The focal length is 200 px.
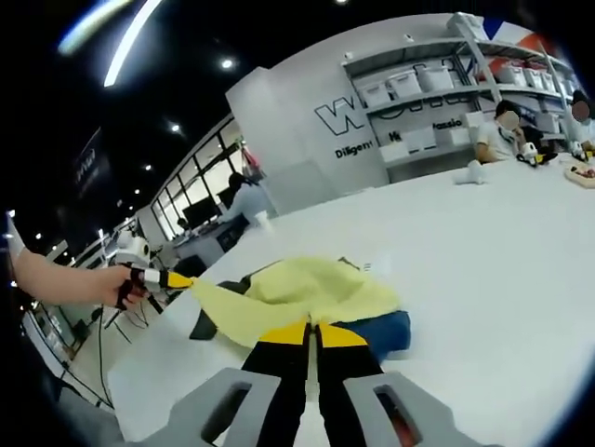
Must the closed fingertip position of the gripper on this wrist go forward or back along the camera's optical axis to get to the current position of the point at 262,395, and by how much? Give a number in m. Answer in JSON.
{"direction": "back", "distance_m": 0.083}

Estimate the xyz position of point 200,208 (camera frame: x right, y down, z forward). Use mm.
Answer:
(-1702, -409, 2716)

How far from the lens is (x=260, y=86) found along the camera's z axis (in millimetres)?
2045

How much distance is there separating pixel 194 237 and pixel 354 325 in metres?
2.538

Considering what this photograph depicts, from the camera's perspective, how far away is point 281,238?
0.744m

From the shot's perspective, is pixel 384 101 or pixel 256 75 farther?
pixel 256 75

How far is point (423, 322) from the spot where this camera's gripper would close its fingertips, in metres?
0.166

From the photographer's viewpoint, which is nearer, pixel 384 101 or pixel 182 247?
pixel 384 101

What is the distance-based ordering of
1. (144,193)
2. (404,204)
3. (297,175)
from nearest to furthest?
(404,204)
(297,175)
(144,193)

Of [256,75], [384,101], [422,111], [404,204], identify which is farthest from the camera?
[256,75]

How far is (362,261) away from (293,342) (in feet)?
1.103

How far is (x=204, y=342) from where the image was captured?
334 mm

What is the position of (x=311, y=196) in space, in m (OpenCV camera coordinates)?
(0.015, -0.248, 1.292)

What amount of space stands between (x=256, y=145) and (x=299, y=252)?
2.399m

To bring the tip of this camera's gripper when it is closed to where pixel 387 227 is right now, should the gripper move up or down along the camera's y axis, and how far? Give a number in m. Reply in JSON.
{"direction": "up", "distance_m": 0.073}

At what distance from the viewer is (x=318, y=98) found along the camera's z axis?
2.086 meters

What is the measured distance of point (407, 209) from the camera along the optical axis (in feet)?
1.731

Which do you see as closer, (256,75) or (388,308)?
(388,308)

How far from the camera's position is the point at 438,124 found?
170.9 cm

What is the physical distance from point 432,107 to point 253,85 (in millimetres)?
2333

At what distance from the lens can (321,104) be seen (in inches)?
83.50

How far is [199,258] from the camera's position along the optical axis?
92.88 inches

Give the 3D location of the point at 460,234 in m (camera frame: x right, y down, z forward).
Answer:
(0.306, 0.000, 0.315)

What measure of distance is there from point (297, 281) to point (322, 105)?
2.465 m

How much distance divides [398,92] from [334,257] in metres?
1.767

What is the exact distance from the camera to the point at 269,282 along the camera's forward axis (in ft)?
1.317

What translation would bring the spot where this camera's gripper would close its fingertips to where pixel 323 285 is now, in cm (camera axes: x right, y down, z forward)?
(1.3, 3.3, 20.5)
